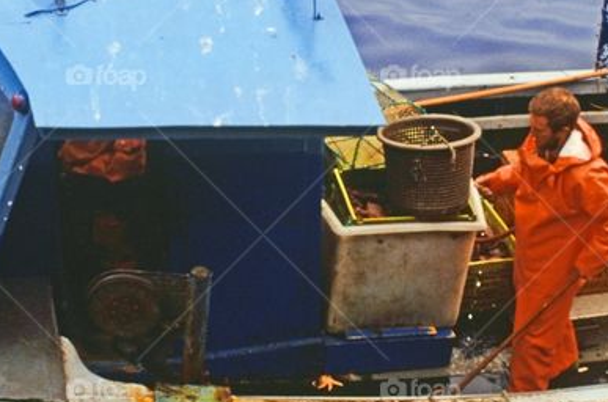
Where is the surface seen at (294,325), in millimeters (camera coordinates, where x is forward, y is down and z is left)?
(6016, 544, 39)

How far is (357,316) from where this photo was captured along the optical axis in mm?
6067

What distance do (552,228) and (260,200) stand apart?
4.58ft

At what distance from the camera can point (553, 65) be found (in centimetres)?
1378

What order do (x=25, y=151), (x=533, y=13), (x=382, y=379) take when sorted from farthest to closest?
(x=533, y=13) > (x=382, y=379) > (x=25, y=151)

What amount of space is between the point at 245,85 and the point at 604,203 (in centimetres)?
170

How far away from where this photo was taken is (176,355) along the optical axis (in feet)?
19.6

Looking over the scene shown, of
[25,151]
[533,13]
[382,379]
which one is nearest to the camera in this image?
[25,151]

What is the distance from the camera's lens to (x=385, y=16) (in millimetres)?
14906

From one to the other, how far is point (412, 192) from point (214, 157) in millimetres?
963

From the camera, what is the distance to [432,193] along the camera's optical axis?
5.87m

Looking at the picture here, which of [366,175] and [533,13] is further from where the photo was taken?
[533,13]

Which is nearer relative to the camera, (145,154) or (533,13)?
(145,154)

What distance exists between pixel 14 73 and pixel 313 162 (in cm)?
122

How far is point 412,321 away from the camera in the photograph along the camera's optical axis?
6.16 m

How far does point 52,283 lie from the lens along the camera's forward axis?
19.9 ft

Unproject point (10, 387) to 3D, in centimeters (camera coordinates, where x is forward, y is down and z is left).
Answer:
(562, 74, 118)

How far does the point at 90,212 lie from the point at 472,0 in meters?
10.2

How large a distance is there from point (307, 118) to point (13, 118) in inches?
47.0

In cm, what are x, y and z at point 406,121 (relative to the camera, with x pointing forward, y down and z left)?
(624, -37, -47)

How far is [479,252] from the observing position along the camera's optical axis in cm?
676

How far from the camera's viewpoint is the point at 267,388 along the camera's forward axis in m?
6.19

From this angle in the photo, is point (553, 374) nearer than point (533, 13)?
Yes
